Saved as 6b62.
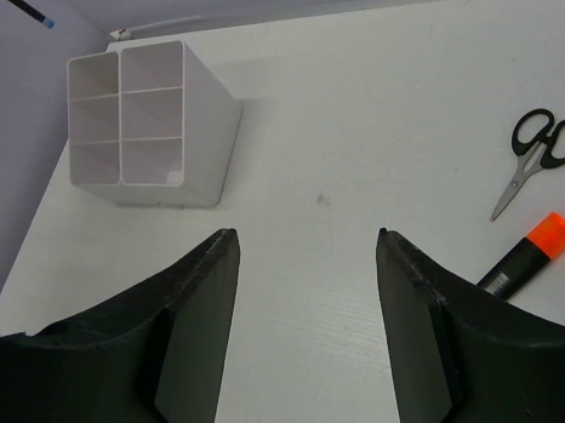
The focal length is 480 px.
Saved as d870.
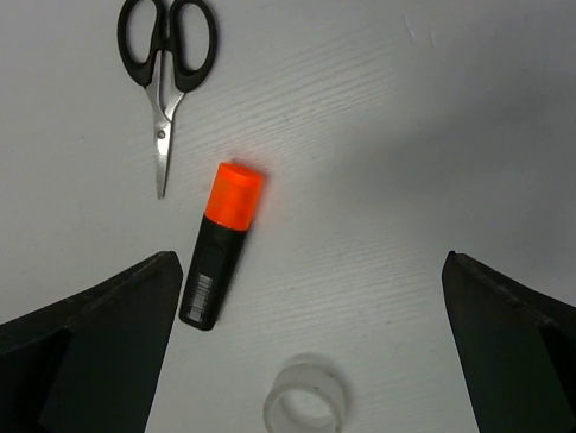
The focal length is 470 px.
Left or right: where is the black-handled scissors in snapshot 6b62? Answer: right
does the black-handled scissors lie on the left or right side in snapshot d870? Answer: left
